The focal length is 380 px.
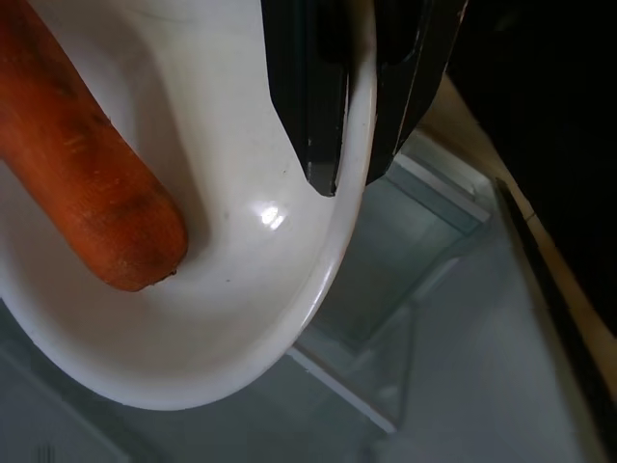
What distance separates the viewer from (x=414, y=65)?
2.50 inches

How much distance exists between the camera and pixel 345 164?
7.2cm

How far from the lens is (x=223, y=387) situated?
93 millimetres

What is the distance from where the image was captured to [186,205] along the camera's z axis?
0.465 feet

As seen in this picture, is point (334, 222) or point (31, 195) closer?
point (334, 222)

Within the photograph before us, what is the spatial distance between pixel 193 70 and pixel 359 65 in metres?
0.093

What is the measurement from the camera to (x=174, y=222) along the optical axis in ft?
0.429

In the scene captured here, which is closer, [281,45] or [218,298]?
[281,45]

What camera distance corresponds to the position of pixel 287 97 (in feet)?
0.227

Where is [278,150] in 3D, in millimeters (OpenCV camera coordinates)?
(-9, -28, 122)

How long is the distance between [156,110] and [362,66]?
10.8 cm

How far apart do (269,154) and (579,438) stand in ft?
0.557

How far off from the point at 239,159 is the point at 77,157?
0.050m

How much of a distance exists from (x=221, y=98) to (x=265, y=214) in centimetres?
4.4

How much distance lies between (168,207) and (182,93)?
0.045 meters

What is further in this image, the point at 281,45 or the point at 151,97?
the point at 151,97

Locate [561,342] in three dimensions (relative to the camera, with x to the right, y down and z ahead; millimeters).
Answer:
(139, 57, 207)

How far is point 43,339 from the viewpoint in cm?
11.5

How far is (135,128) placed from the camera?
14.9cm

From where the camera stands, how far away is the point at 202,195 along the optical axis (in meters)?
0.140

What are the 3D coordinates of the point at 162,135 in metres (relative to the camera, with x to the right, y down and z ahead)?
(-0.056, -0.040, 0.146)
